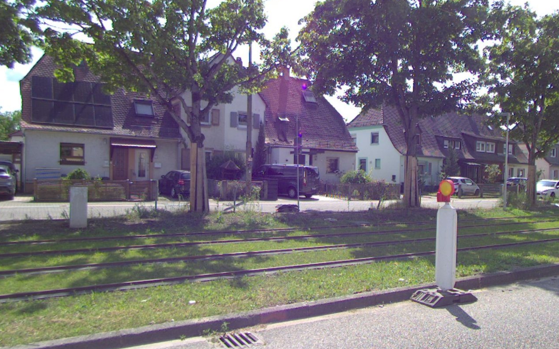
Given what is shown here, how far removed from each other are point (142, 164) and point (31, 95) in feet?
23.2

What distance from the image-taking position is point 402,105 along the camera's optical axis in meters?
20.1

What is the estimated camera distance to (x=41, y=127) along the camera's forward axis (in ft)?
79.9

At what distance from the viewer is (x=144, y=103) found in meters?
28.6

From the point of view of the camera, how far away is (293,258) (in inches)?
315

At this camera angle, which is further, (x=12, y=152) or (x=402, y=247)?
(x=12, y=152)

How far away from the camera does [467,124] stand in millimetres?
49100

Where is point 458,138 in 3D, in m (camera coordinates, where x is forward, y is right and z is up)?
(44.84, 18.78, 3.62)

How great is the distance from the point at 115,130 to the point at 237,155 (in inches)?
286

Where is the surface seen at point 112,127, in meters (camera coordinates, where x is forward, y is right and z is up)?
(26.35, -9.98, 2.71)

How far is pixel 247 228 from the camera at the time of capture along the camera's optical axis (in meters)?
11.7

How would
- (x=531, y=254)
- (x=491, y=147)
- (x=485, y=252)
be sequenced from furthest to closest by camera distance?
(x=491, y=147), (x=485, y=252), (x=531, y=254)

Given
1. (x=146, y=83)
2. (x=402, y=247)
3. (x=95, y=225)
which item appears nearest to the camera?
(x=402, y=247)

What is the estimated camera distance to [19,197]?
19.7 metres

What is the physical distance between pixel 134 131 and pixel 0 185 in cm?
861

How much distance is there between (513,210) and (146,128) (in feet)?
69.3

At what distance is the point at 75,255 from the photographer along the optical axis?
798 cm

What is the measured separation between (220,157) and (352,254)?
1951 cm

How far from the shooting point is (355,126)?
4288 cm

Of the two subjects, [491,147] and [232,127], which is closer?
[232,127]

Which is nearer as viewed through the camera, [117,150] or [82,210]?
[82,210]

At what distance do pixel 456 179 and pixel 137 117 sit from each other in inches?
997

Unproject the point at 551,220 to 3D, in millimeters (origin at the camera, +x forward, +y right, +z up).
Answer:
(15898, 10262, -1660)
